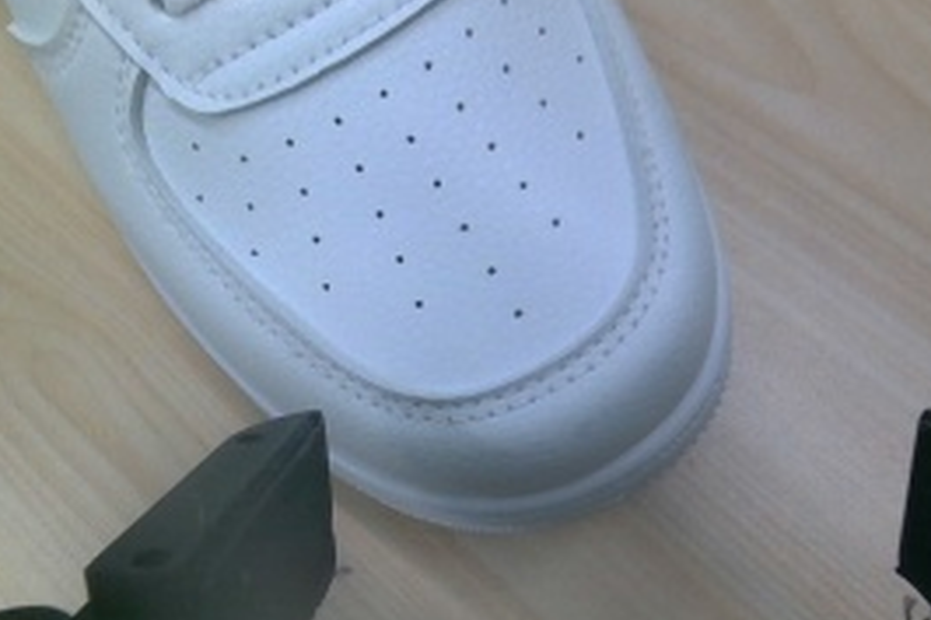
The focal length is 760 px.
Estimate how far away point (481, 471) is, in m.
0.118
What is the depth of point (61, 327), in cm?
17.5
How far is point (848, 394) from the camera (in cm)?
16.6
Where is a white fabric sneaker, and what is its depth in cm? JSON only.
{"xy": [386, 166], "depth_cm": 11.0}
